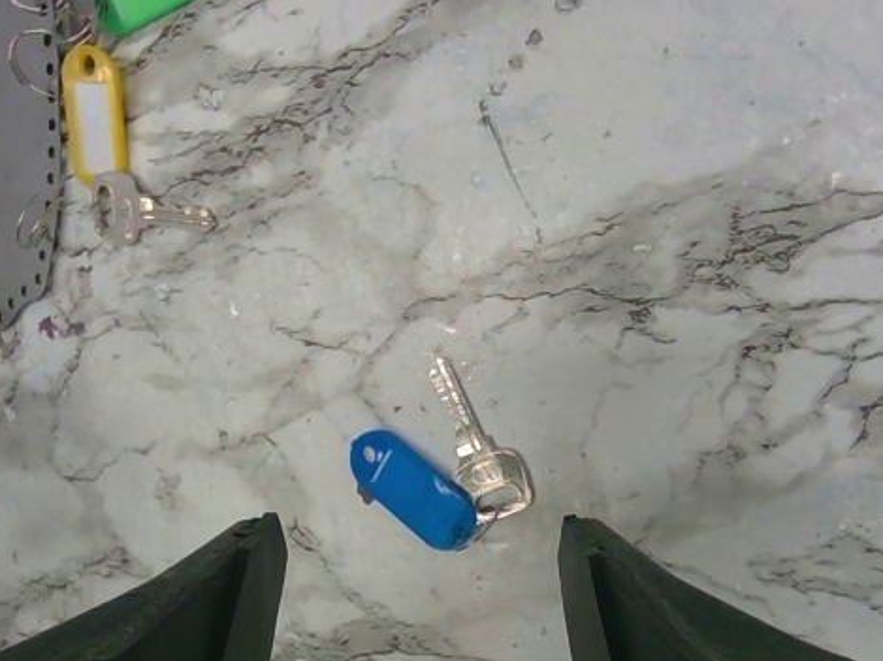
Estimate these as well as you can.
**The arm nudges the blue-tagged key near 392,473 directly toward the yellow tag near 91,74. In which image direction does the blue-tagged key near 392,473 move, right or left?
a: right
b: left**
b

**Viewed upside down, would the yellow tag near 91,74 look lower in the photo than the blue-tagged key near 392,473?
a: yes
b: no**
a

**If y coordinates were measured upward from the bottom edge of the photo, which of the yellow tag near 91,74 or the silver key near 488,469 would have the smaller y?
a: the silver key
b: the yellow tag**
a

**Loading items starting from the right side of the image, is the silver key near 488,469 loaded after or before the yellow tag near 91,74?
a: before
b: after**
a

